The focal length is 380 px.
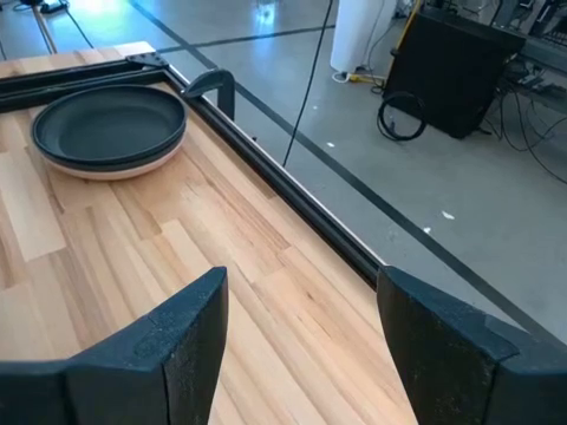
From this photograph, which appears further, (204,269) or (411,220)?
(411,220)

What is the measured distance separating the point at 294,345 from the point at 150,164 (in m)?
0.287

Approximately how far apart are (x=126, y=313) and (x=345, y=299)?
219 mm

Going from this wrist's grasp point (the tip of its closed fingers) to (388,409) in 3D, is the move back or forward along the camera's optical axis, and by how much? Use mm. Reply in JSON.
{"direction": "forward", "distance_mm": 220}

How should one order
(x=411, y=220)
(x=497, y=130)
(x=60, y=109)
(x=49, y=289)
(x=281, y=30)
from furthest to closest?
(x=281, y=30), (x=497, y=130), (x=411, y=220), (x=60, y=109), (x=49, y=289)

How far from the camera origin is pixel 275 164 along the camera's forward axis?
0.535 meters

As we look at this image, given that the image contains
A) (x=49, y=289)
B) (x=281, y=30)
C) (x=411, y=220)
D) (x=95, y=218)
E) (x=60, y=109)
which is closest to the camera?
(x=49, y=289)

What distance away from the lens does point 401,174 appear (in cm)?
208.9

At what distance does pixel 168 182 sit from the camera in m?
0.500

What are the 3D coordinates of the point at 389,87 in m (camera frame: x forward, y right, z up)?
(2.443, 0.668, 0.788)

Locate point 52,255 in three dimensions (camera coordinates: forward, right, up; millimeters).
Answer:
(394, -243, -46)

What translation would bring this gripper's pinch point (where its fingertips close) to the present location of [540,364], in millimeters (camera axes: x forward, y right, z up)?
(-52, 31, -4)

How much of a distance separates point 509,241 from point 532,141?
1081 mm

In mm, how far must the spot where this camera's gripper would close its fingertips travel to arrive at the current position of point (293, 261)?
327

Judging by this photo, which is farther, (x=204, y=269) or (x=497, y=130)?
(x=497, y=130)

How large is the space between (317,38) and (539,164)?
207.4 centimetres

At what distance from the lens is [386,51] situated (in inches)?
117.86

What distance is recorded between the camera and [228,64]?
2.813m

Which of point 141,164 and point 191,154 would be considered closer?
point 141,164

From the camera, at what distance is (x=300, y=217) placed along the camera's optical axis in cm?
48.8

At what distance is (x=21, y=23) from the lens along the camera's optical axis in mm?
2847

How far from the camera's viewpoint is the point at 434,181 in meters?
2.072

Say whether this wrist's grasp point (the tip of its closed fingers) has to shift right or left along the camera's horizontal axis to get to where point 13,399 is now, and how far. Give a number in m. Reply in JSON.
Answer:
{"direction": "left", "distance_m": 0.033}

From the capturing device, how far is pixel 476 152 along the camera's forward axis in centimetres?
233.3

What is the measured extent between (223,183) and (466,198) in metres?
1.796

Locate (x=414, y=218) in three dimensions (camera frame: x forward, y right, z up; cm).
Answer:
(183.8, 61.9, -3.1)

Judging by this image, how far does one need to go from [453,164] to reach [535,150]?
0.662m
